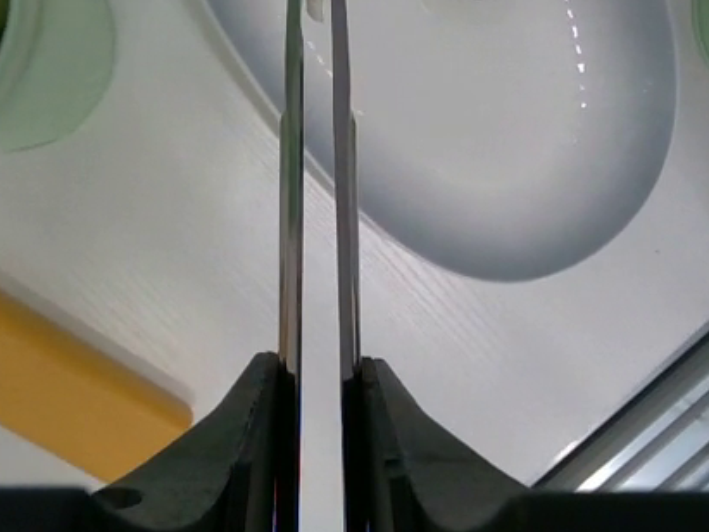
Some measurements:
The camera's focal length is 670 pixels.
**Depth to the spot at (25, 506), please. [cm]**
3.3 centimetres

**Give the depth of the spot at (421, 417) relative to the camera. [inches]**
4.1 inches

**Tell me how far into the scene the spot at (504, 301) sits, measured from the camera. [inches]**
14.9 inches

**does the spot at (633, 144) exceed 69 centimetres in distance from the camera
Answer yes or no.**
No

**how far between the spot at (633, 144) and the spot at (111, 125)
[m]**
0.263 metres

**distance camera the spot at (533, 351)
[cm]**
38.9 centimetres

